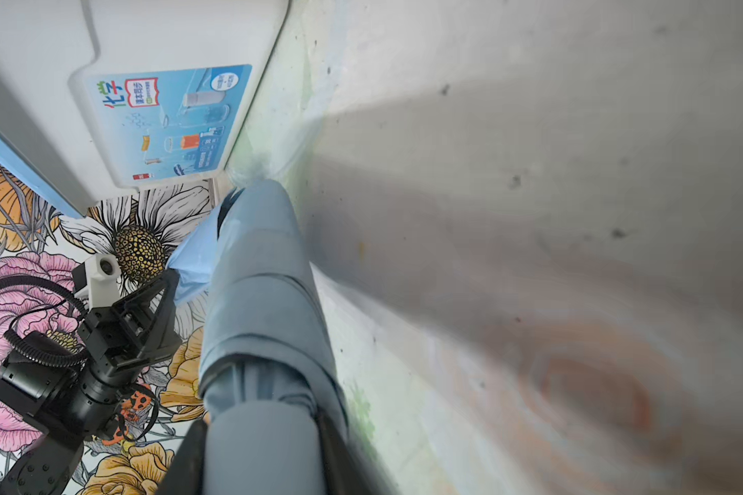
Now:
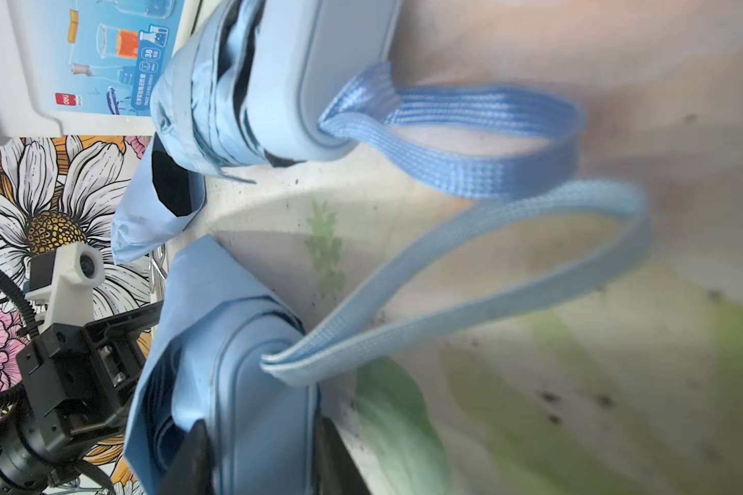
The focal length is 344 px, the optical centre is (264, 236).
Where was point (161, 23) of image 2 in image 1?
[218, 124]
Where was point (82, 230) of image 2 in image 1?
[157, 238]
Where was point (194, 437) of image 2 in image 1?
moved
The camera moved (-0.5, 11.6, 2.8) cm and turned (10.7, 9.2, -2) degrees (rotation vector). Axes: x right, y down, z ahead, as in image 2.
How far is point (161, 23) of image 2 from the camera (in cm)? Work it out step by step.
In image 1: (218, 124)
Lens distortion: small, but non-square pixels can throw off triangulation
Depth by eye ≈ 26.0 cm
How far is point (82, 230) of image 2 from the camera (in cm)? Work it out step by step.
In image 1: (157, 238)
Lens distortion: small
With the camera's turn undone = (157, 238) rotated by (-10.7, -9.2, 2) degrees = (89, 300)
Shift in y = 300 − 230 = 70 px
Pixels from centre = 300 − 236 = 64 px
Depth = (focal length × move down − pixels from centre × move ahead) / shift = (344 × 11.6 − 64 × 2.8) / 70 = (3990.4 − 179.2) / 70 = 3811.2 / 70 = 54.4 cm
